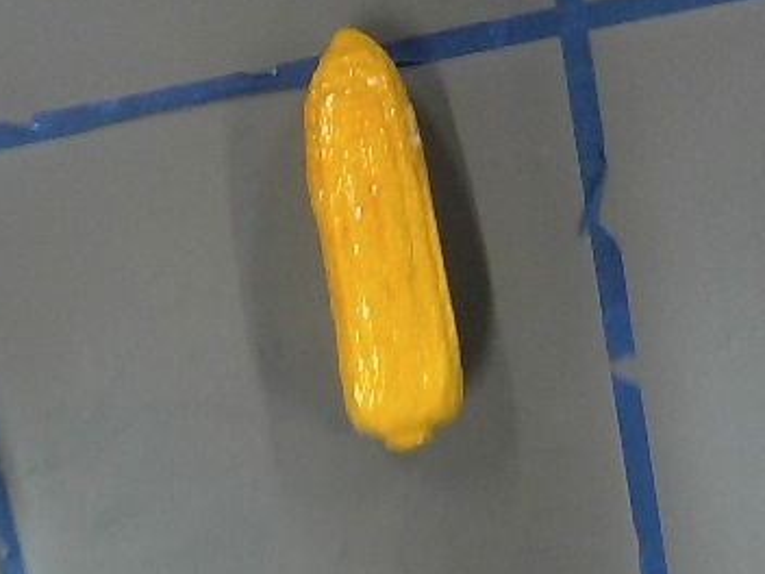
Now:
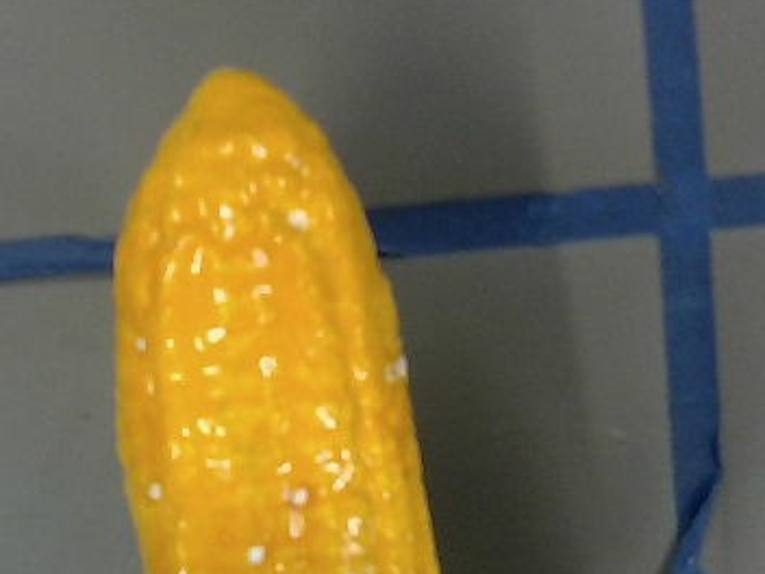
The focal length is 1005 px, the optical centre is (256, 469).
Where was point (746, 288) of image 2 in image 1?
[611, 62]
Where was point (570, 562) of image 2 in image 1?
[528, 227]
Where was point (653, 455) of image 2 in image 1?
[568, 162]
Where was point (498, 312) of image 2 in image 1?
[476, 90]
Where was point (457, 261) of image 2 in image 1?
[451, 64]
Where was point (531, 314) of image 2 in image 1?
[494, 89]
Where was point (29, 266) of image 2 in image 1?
[218, 93]
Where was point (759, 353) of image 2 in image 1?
[622, 98]
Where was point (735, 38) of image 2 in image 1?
out of view
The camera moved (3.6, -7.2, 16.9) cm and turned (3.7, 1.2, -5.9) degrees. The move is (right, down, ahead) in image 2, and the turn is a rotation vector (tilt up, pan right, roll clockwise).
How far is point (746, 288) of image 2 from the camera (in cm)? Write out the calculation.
Match in image 1: (611, 62)
Lens distortion: small
Without the rotation = (611, 62) rotated by (-3.7, -1.2, 5.9) degrees = (615, 174)
Disparity in x = 615 - 746 = -131 px
Pixels from centre = 615 - 256 = 359 px
Depth = (focal length * move right - pixels from centre * move ahead) / disparity = (1005 * 3.6 - 359 * 16.9) / (-131) = (3618 - 6067.1) / (-131) = -2449.1 / (-131) = 18.7 cm
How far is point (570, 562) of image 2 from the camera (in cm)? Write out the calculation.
Match in image 1: (528, 227)
Lens distortion: small
Without the rotation = (528, 227) rotated by (-3.7, -1.2, 5.9) degrees = (522, 323)
Disparity in y = 323 - 562 = -239 px
Pixels from centre = 323 - 469 = -146 px
Depth = (focal length * move down - pixels from centre * move ahead) / disparity = (1005 * (-7.2) - (-146) * 16.9) / (-239) = (-7236 - (-2467.4)) / (-239) = -4768.6 / (-239) = 20.0 cm
